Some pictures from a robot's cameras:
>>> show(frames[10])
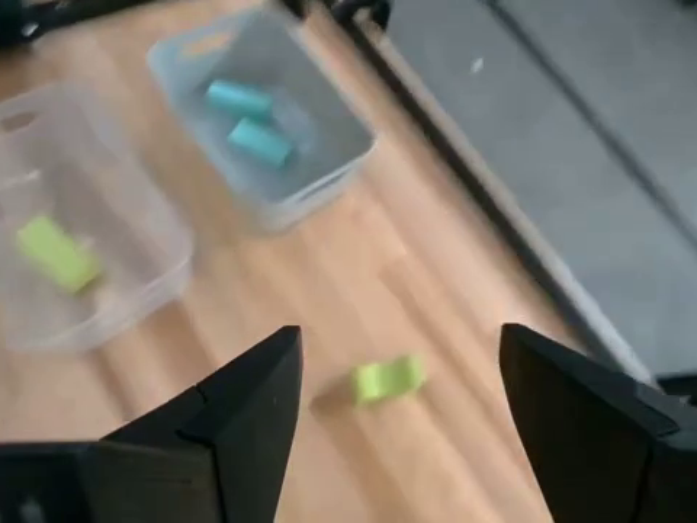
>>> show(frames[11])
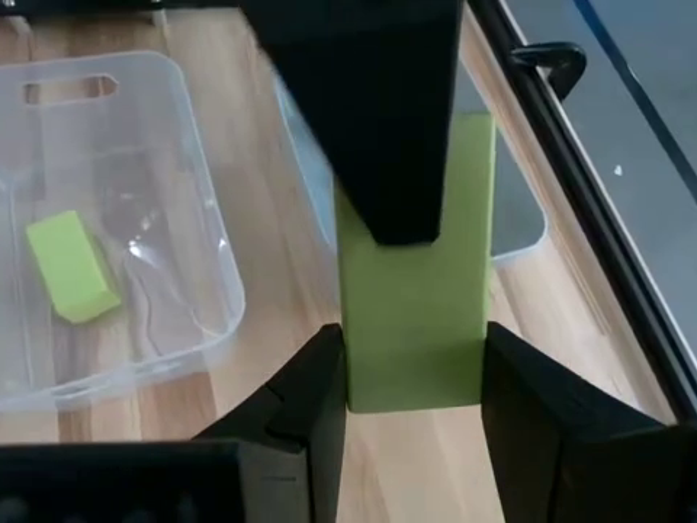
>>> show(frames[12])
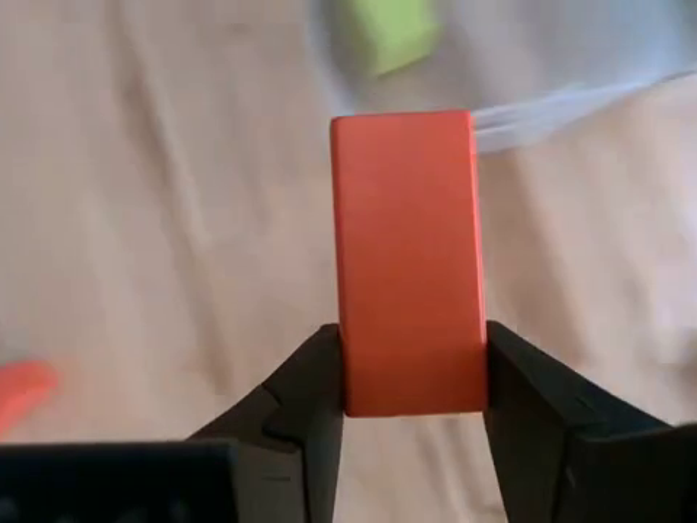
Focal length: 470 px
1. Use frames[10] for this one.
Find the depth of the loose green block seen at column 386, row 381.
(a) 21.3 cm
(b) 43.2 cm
b
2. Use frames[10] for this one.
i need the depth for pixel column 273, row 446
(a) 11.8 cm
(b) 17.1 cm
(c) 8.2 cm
c
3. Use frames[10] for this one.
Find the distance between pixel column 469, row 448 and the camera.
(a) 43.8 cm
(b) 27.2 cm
a
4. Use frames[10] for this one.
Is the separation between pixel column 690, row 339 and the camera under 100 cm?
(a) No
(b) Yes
a
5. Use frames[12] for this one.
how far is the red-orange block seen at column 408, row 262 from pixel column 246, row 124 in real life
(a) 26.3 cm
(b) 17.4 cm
b
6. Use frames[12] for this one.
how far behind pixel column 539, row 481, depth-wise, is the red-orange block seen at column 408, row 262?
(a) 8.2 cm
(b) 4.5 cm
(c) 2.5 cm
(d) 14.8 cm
c
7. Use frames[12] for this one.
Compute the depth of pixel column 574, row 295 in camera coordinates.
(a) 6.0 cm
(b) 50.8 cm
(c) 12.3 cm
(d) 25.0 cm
d
